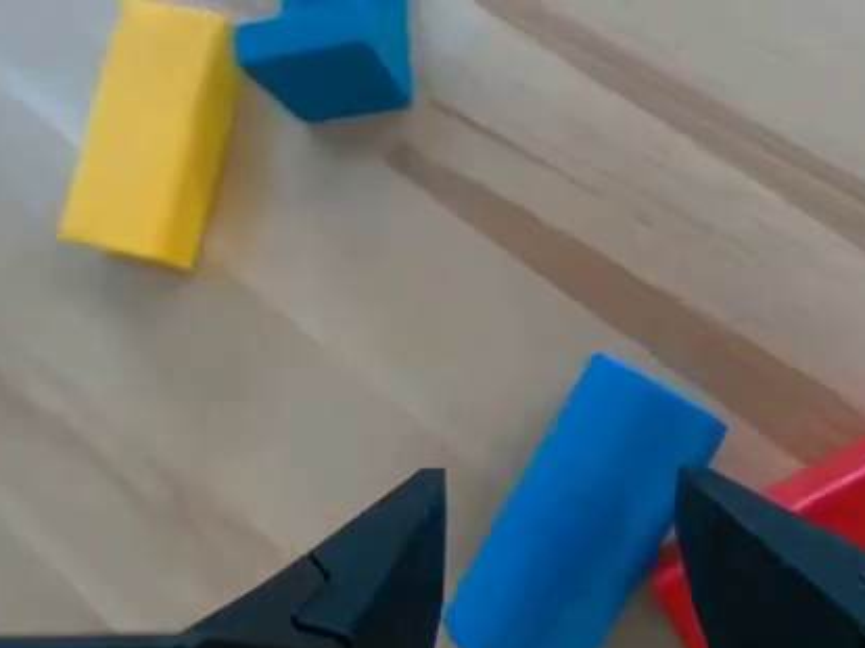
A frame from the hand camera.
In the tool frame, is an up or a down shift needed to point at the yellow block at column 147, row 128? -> up
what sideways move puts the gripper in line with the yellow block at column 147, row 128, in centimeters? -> left by 10 centimeters
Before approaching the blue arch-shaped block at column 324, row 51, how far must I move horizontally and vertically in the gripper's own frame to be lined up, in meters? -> left by 0.05 meters and up by 0.07 meters
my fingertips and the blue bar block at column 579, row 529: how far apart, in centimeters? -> 2 centimeters
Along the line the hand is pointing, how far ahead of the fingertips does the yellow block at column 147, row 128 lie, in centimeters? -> 8 centimeters
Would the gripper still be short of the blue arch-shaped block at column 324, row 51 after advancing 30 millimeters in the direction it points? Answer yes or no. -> yes
